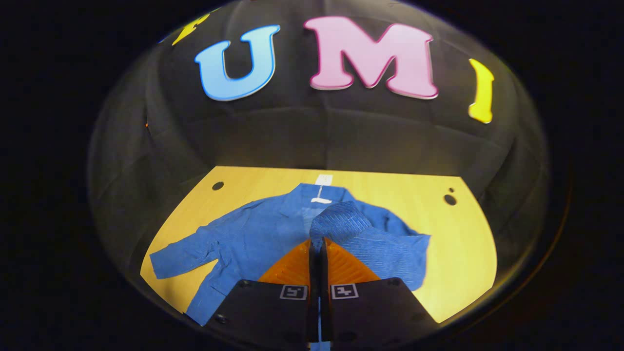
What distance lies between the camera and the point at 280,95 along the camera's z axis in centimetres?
38.9

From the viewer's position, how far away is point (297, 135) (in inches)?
19.20

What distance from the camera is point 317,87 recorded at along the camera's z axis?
0.36m

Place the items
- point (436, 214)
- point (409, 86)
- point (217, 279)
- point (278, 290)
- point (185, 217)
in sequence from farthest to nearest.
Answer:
point (185, 217) → point (436, 214) → point (409, 86) → point (217, 279) → point (278, 290)

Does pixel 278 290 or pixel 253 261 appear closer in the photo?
pixel 278 290

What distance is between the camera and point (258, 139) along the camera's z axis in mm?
520

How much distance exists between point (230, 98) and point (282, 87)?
191 mm

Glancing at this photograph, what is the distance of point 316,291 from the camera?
66 millimetres

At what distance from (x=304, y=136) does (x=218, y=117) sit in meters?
0.34

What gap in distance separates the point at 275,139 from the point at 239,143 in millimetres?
162

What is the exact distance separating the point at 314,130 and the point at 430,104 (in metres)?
0.39

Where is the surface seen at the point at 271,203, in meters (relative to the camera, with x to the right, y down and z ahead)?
(-0.123, 0.079, 0.437)

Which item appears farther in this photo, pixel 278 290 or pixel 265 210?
pixel 265 210

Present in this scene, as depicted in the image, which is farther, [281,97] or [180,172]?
[180,172]

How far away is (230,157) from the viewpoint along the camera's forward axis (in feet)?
1.99

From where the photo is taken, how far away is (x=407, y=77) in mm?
274

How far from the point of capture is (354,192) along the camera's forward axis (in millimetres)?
467

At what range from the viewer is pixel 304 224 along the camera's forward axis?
1.205 ft

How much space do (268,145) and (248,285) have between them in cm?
53.4

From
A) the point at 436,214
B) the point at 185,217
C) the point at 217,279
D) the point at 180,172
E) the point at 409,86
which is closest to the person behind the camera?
the point at 217,279

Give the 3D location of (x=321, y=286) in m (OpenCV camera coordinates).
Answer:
(0.004, 0.070, 0.070)

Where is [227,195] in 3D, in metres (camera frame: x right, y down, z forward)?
(-0.306, 0.063, 0.489)

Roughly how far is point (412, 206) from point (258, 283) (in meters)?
0.46
